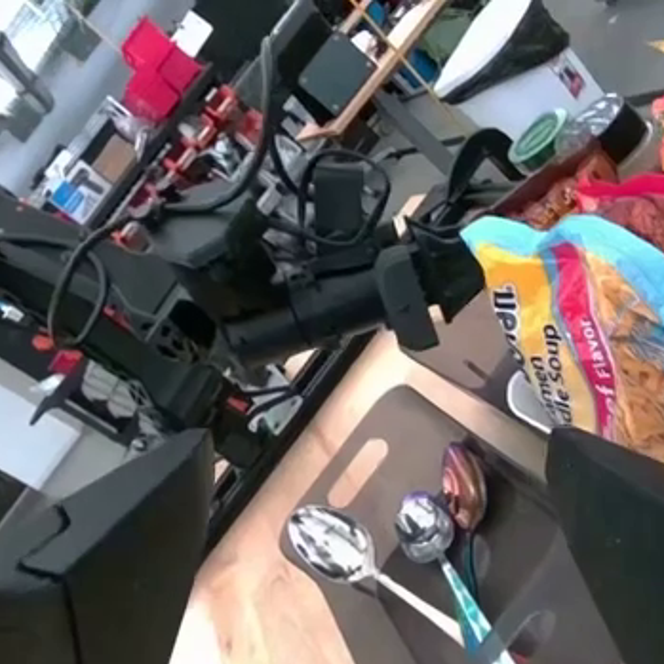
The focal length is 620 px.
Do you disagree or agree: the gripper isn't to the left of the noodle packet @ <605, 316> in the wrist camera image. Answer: disagree
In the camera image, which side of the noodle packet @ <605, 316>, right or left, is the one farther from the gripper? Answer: right
